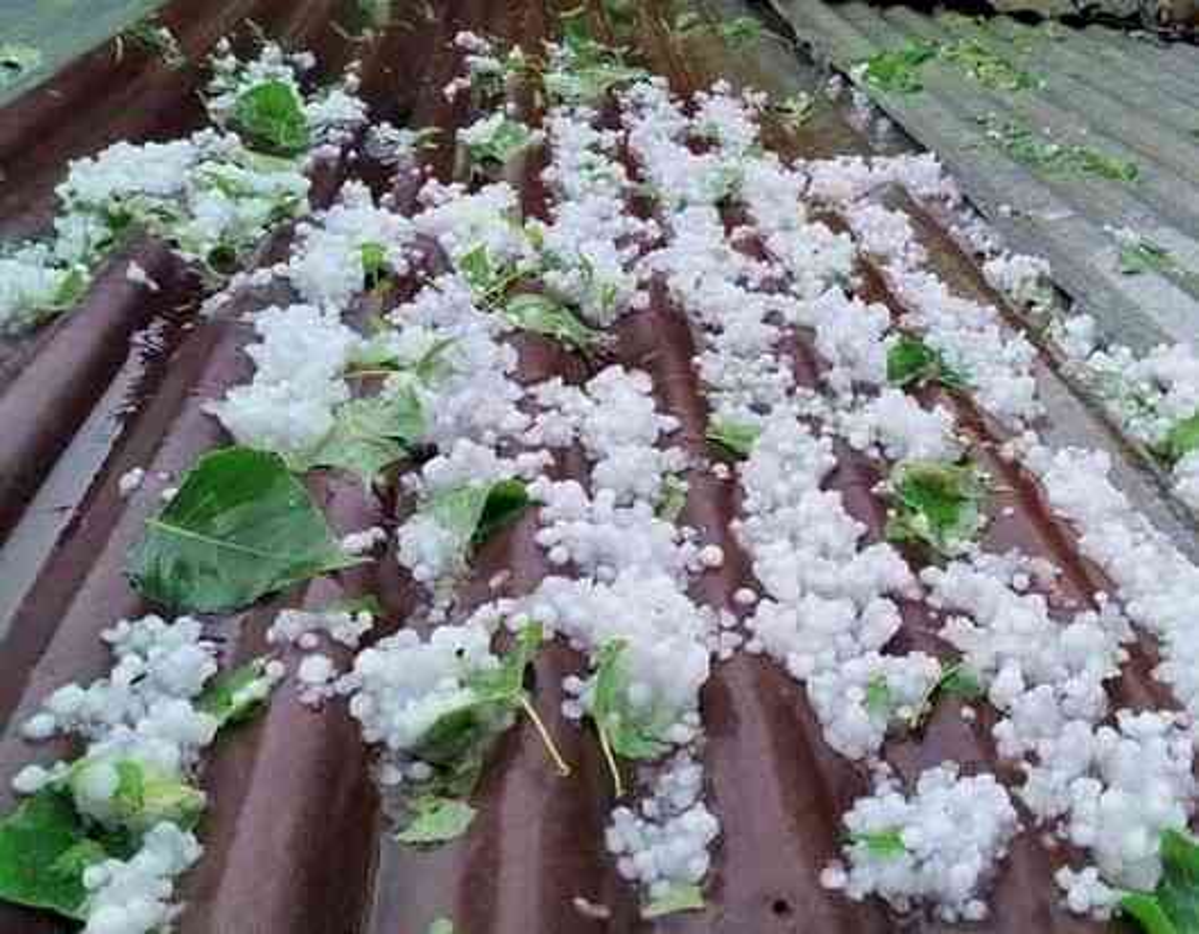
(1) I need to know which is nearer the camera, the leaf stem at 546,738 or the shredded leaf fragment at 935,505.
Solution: The leaf stem
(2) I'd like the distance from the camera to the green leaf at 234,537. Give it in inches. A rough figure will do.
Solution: 33 in
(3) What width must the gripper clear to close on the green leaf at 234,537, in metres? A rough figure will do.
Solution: 0.08 m
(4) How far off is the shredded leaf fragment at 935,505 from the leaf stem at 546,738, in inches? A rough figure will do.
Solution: 10 in
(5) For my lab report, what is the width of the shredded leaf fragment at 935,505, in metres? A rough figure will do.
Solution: 0.04 m
